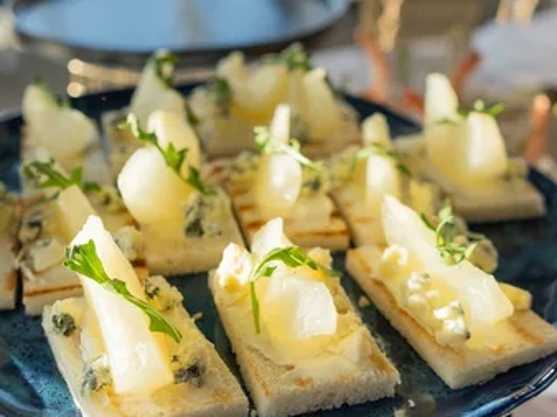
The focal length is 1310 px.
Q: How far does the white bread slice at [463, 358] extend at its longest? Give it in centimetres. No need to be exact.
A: Estimated 8 cm.
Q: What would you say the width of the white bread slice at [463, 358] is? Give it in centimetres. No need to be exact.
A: Just about 4 cm.
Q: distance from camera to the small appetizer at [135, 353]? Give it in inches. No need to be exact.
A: Roughly 18 in from the viewpoint.
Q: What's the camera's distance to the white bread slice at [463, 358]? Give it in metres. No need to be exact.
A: The white bread slice at [463, 358] sits about 0.49 m away.
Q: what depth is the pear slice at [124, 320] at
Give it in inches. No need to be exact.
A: Its depth is about 18 in.
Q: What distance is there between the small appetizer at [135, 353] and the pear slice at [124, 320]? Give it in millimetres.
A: Roughly 12 mm.
